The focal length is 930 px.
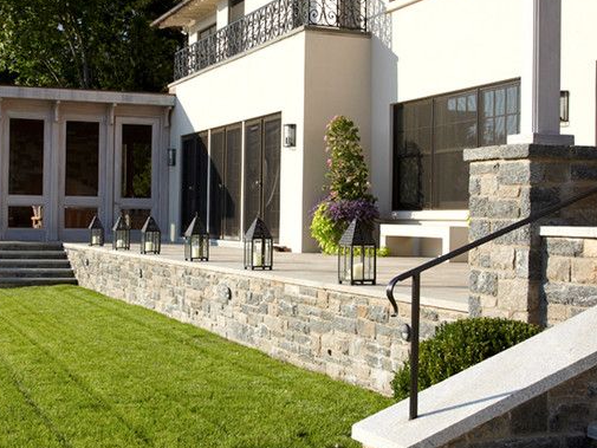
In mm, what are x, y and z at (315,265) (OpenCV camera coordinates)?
(194, 495, 11160)

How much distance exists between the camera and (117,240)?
614 inches

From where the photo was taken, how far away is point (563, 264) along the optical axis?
5.84 meters

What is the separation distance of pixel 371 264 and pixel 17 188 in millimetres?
12713

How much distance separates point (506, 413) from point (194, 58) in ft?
55.2

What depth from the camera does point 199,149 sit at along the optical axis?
18916mm

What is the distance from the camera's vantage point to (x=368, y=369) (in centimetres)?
737

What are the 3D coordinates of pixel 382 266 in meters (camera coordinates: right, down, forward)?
(0.97, 0.49, 10.86)

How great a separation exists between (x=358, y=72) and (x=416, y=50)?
4.54ft

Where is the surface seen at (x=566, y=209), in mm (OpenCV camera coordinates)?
(1713, -92, 6040)

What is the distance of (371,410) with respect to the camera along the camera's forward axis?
21.5ft

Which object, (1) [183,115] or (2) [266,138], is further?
(1) [183,115]

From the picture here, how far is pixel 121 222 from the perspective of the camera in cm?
1565

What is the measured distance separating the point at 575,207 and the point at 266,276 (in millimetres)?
3822

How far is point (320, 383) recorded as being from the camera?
7.56 metres

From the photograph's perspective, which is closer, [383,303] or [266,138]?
[383,303]

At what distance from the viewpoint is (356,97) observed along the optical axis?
14.1 metres

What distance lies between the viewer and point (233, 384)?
7415 mm

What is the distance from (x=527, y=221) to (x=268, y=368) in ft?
12.3

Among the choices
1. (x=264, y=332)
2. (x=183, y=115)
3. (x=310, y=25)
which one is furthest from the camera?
(x=183, y=115)

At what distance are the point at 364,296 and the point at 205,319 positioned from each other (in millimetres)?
3707

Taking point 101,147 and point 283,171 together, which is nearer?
point 283,171

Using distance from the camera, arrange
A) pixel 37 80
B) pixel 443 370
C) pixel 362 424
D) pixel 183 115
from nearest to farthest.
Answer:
pixel 362 424
pixel 443 370
pixel 183 115
pixel 37 80
